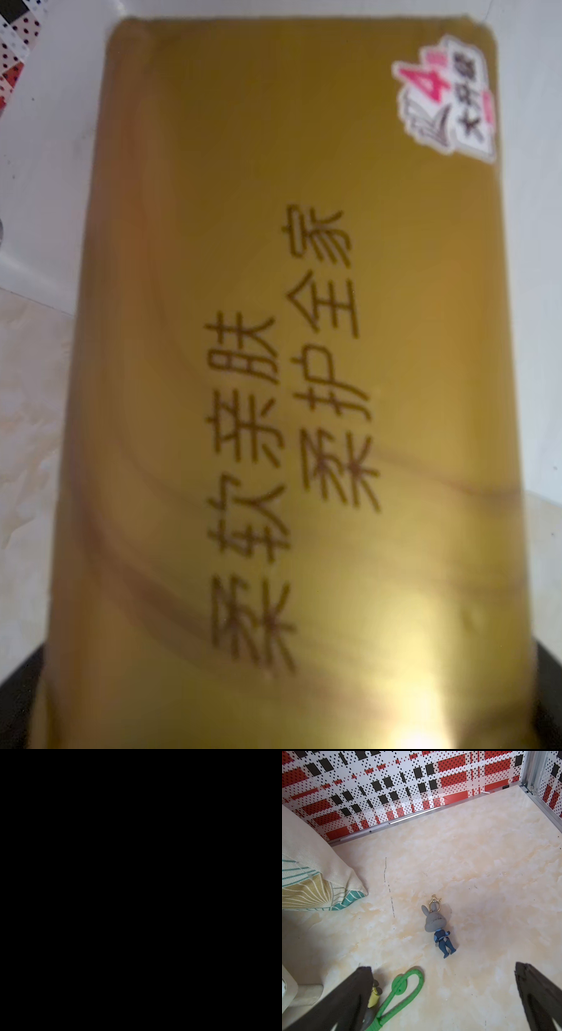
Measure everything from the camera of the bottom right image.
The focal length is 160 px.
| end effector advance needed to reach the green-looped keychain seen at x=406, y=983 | 8cm |
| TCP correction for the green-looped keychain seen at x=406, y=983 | 5cm left, 13cm down |
